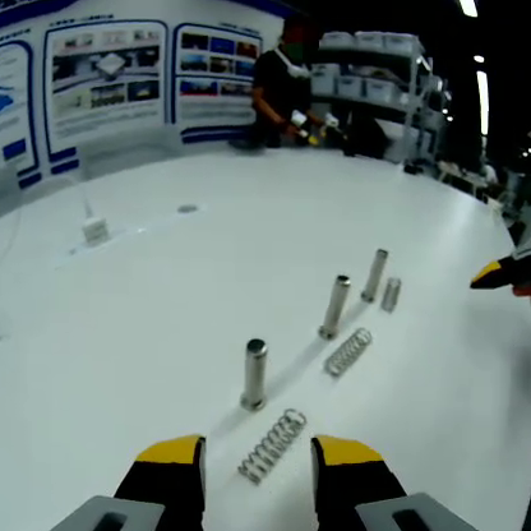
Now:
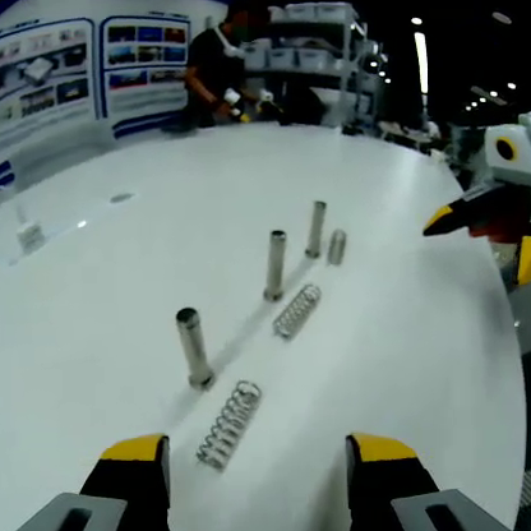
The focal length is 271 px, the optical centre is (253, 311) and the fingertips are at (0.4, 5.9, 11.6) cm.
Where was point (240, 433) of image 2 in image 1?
[281, 454]
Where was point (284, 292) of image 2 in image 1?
[337, 332]
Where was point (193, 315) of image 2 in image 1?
[262, 347]
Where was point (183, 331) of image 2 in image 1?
[250, 359]
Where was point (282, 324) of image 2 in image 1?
[333, 363]
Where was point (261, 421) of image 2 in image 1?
[301, 447]
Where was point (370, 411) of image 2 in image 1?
[397, 453]
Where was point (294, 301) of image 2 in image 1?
[346, 343]
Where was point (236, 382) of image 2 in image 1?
[285, 409]
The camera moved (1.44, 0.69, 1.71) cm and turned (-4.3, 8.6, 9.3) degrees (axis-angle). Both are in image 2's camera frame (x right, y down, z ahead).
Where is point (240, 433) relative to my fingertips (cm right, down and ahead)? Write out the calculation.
Match in image 1: (281, 454)
Lens distortion: too large to triangulate
Depth by eye ~ 14.2 cm
Right of the camera ~ -0.7 cm
Down from the camera ~ 6.9 cm
From the fingertips = (right, down, depth) - fingertips = (-0.7, 6.9, 14.2) - (0.4, 5.9, 11.6) = (-1.1, 1.0, 2.6) cm
Between the fingers? no
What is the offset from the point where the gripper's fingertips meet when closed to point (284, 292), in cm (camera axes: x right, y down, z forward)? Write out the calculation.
Match in image 1: (337, 332)
Lens distortion: too large to triangulate
Depth by eye ~ 22.7 cm
Right of the camera = (x - centre x) * depth / focal length = (284 - 253) * 22.7 / 271 = 2.6 cm
Down from the camera = (y - centre y) * depth / focal length = (292 - 311) * 22.7 / 271 = -1.6 cm
From the fingertips = (right, down, depth) - fingertips = (2.6, -1.6, 22.7) - (0.4, 5.9, 11.6) = (2.2, -7.5, 11.1) cm
Between the fingers? no
